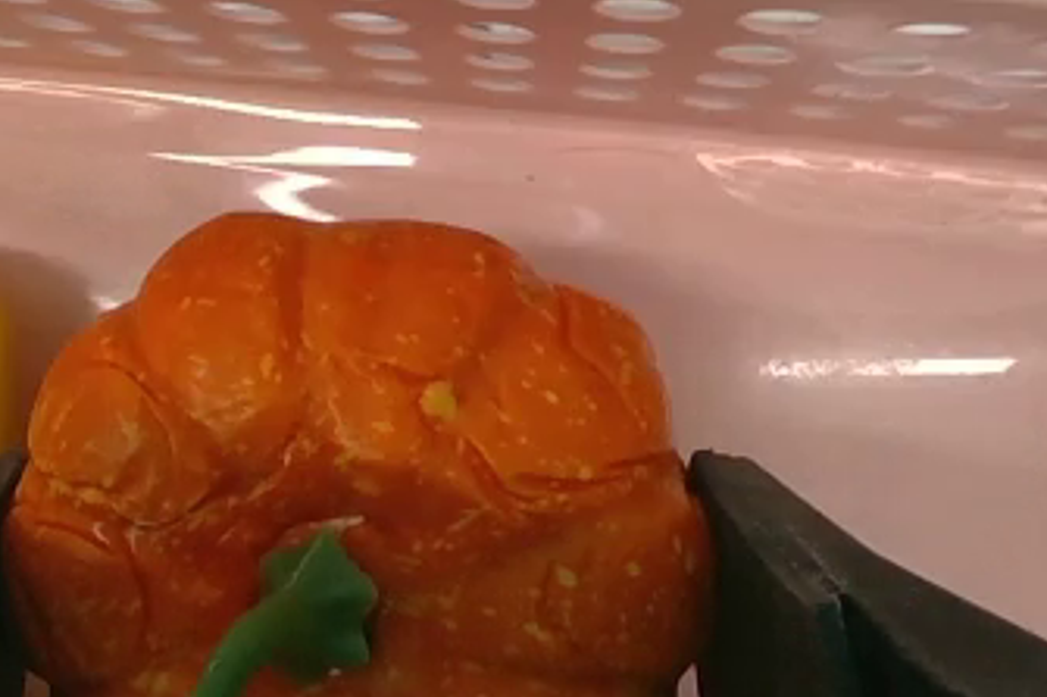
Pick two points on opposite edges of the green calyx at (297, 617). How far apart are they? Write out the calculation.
Physical span ≈ 1.6 cm
Edges: (213, 654), (374, 584)
Span in pixels = √((374 - 213)² + (654 - 584)²) = 176 px
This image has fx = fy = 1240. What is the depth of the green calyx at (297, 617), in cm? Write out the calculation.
Depth = focal length · physical span / span in pixels = 1240 · 1.6 / 176 = 11.3 cm
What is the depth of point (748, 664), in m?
0.12
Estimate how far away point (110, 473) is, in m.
0.12
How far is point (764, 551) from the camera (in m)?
0.11
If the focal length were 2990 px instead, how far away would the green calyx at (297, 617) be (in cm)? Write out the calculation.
Depth = focal length · physical span / span in pixels = 2990 · 1.6 / 176 = 27.2 cm
